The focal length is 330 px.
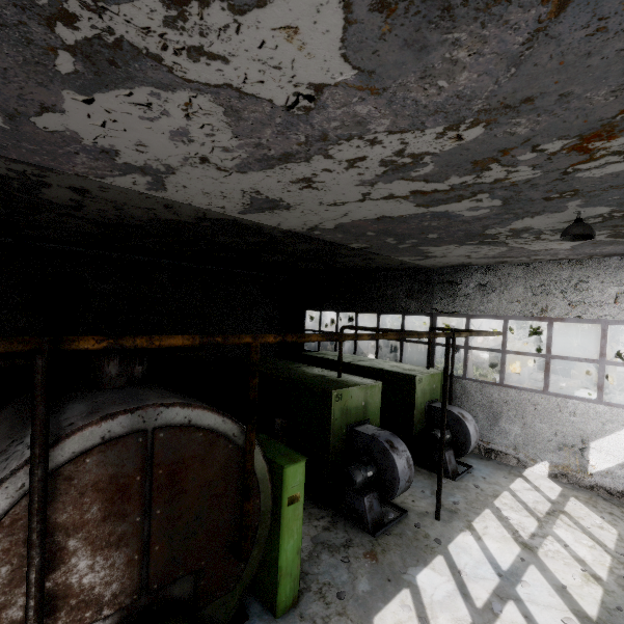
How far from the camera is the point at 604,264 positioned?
976 centimetres

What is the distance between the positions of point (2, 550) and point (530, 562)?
868cm

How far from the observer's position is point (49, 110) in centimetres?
361

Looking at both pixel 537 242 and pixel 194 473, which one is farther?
pixel 537 242

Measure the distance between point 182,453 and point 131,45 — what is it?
4.04 m

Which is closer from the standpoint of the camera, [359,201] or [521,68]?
[521,68]

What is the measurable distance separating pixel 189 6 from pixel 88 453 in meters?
3.92

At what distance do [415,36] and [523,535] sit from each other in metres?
9.68

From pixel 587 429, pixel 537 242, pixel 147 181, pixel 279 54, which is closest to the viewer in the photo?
pixel 279 54

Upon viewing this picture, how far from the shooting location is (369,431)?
8353 mm

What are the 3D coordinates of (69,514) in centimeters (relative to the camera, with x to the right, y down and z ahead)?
(-240, 201, 324)

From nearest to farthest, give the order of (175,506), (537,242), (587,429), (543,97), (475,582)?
(543,97) → (175,506) → (475,582) → (537,242) → (587,429)

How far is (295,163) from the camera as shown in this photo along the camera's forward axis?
4597 mm

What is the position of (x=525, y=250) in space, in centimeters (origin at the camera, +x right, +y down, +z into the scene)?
(601, -171, 939)

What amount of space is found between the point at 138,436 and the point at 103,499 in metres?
0.68

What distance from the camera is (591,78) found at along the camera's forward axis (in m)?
2.76

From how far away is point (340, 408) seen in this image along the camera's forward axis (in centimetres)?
827

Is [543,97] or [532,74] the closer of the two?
[532,74]

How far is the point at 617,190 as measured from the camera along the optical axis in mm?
4967

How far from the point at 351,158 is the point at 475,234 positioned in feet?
15.8

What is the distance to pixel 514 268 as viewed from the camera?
11.5 meters

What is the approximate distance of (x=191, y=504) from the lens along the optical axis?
4.08 meters

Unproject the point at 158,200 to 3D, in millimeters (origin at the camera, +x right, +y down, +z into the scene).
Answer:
(-3002, -2163, 6538)
